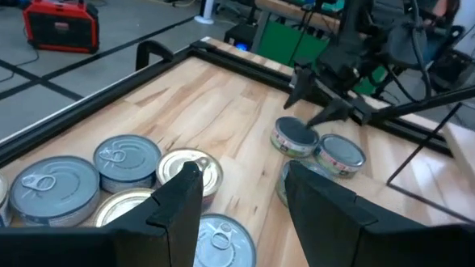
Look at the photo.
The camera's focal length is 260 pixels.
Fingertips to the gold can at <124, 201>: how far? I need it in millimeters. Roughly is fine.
216
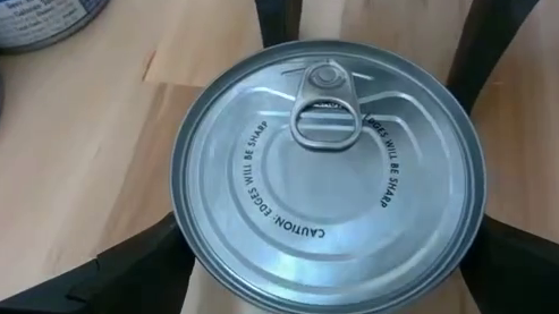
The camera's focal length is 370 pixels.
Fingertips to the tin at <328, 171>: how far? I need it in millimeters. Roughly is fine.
21
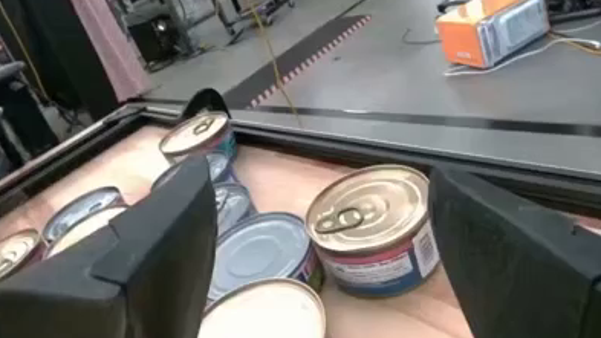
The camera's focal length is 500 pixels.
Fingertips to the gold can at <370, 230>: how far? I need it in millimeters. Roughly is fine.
212
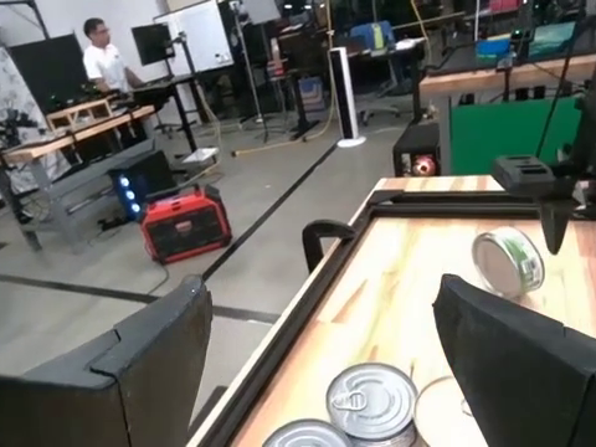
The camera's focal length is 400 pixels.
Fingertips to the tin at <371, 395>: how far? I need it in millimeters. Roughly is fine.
320
